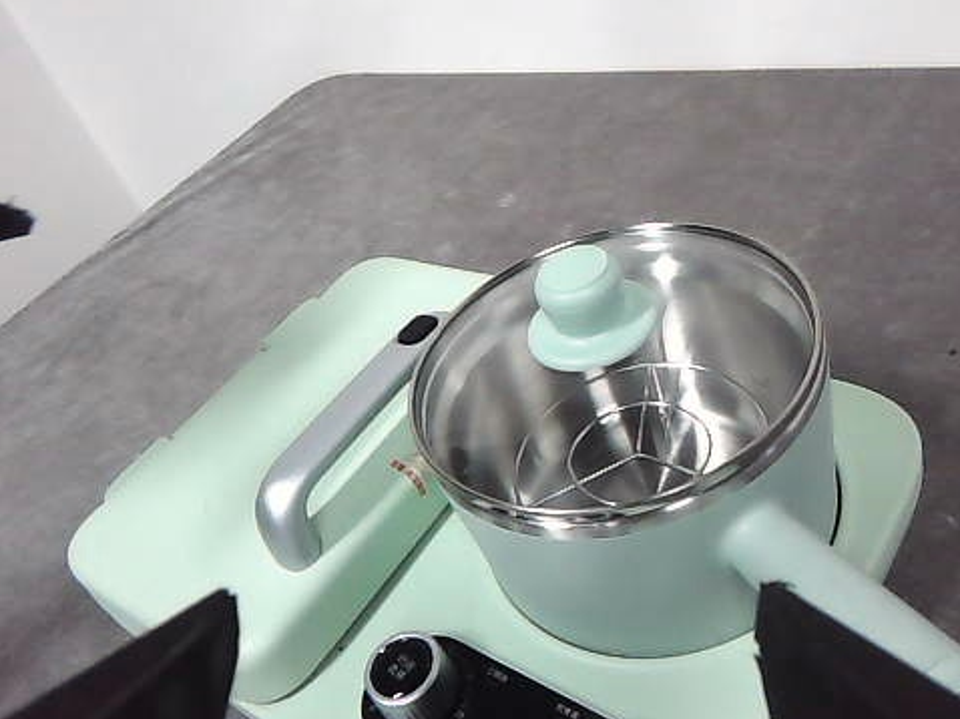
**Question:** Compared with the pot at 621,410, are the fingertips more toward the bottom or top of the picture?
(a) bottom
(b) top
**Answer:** (a)

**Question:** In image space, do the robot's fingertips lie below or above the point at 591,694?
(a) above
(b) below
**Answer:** (a)

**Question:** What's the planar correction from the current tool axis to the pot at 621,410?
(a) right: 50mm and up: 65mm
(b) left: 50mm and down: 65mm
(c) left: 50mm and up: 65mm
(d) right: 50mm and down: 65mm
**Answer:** (d)

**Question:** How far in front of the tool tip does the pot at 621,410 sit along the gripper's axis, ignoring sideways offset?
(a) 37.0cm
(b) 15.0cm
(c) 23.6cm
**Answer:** (c)

